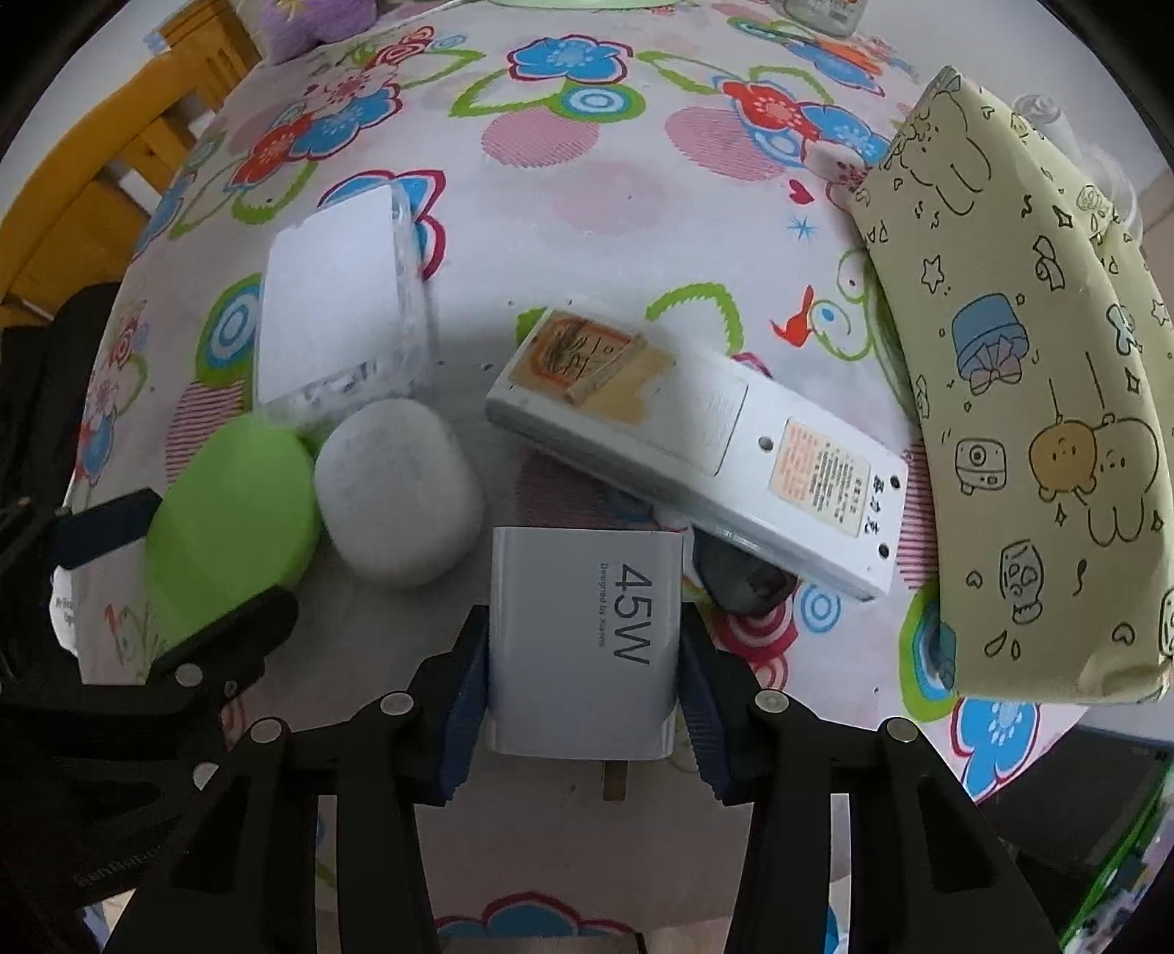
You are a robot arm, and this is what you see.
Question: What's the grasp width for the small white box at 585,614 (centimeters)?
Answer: 4.2 centimeters

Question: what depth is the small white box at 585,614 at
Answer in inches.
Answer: 3.8 inches

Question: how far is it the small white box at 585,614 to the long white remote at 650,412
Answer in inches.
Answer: 2.1 inches

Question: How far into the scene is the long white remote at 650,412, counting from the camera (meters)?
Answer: 0.111 meters

